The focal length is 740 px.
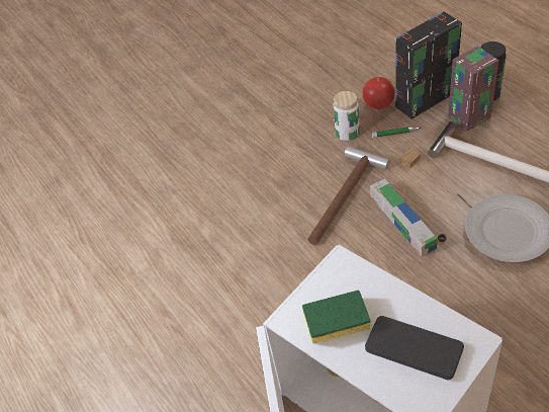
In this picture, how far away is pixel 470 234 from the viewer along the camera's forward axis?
5.287 feet

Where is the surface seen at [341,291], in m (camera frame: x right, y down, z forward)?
(0.114, 0.146, 1.265)

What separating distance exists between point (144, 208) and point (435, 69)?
2.579 ft

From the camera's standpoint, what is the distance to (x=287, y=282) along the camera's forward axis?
1604 mm

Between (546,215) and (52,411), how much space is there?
44.06 inches

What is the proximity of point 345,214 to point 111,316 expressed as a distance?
22.36 inches

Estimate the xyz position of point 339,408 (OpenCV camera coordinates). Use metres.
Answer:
(0.123, 0.384, 1.393)

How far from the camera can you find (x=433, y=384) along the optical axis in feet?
3.712

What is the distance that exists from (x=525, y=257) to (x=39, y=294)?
1.063 meters

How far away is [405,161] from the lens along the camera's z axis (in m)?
1.773

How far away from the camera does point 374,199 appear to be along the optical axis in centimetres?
172.2

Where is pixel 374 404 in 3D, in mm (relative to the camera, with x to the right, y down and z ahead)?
(190, 375, 1389)

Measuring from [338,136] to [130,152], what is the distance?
1.754 ft

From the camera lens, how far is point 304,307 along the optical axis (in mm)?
1223

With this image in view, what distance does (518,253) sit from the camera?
61.73 inches

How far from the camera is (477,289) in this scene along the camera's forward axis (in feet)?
5.034

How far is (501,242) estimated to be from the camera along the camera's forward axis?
160.0cm
